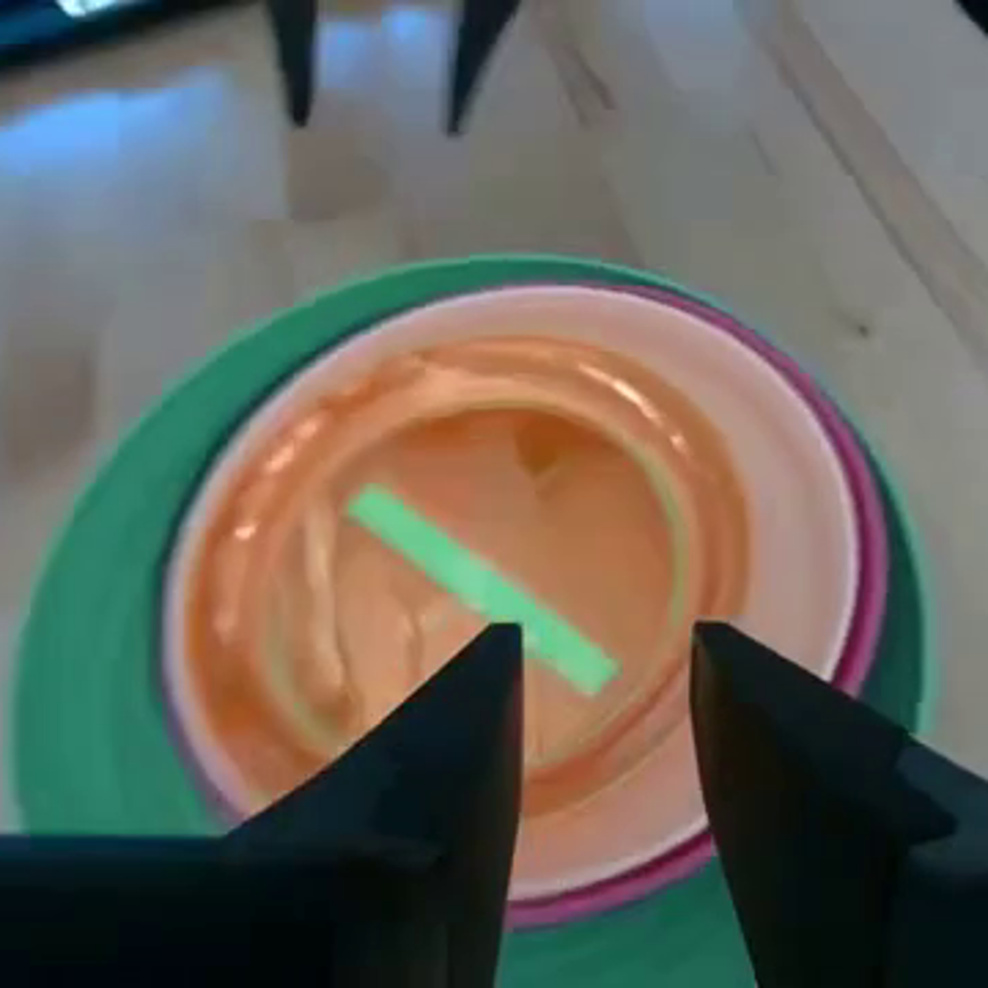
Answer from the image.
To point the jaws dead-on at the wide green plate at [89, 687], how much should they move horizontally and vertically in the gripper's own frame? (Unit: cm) 13.5cm left / 8.2cm down
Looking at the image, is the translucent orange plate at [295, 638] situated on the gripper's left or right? left
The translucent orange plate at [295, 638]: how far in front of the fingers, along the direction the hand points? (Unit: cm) 12.2cm
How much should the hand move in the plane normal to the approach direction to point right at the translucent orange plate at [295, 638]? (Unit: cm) 7.3cm left / 6.4cm down
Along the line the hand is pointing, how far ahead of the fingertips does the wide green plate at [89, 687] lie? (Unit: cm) 12.4cm
